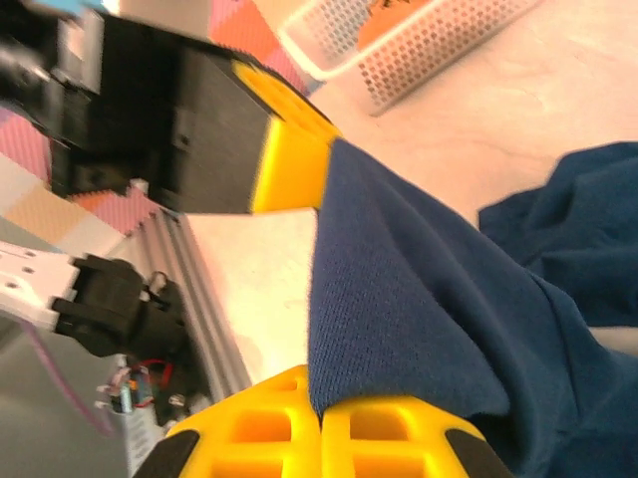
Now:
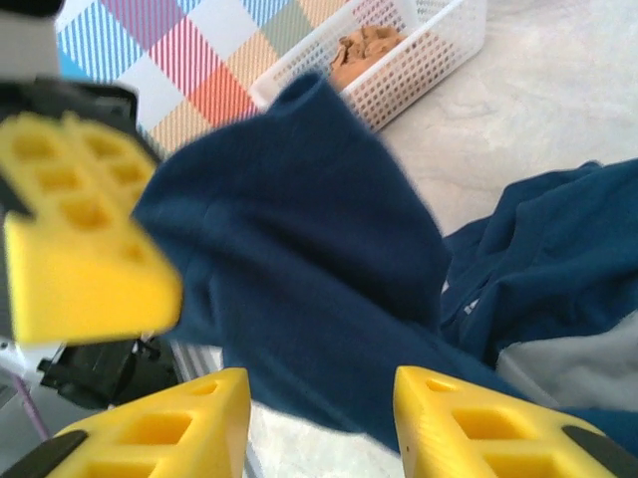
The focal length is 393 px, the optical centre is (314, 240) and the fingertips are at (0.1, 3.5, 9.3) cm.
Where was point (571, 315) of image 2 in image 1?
[631, 303]
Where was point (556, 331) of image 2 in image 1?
[612, 319]
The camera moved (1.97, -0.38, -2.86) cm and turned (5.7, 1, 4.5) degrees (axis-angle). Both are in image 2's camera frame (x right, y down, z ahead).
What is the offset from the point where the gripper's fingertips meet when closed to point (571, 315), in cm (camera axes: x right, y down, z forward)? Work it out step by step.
In image 1: (631, 303)
Lens distortion: small
With the camera's turn undone = (631, 303) rotated by (-5.7, -1, -4.5) degrees = (631, 317)
Parallax in x = 631 - 571 = 60 px
Pixels from centre = 631 - 314 = 317 px
Depth = (focal length * move right - pixels from centre * move ahead) / parallax = (393 * 1.97 - 317 * (-2.86)) / 60 = (774.21 - (-906.62)) / 60 = 1680.83 / 60 = 28.0 cm
Right of the camera: about 18.6 cm
Down from the camera: about 5.4 cm
From the fingertips = (right, down, depth) - fingertips = (18.6, 5.4, 28.0) - (0.1, 3.5, 9.3) = (18.5, 1.9, 18.7) cm
Would closing now pinch that exact spot? no
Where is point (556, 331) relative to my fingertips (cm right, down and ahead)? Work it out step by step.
In image 1: (612, 319)
Lens distortion: small
With the camera's turn undone = (612, 319) rotated by (-5.7, -1, -4.5) degrees = (615, 335)
Parallax in x = 615 - 556 = 59 px
Pixels from centre = 615 - 314 = 301 px
Depth = (focal length * move right - pixels from centre * move ahead) / parallax = (393 * 1.97 - 301 * (-2.86)) / 59 = (774.21 - (-860.86)) / 59 = 1635.07 / 59 = 27.7 cm
Right of the camera: about 17.3 cm
Down from the camera: about 6.5 cm
From the fingertips = (right, down, depth) - fingertips = (17.3, 6.5, 27.7) - (0.1, 3.5, 9.3) = (17.2, 3.0, 18.4) cm
Would closing now pinch that exact spot? no
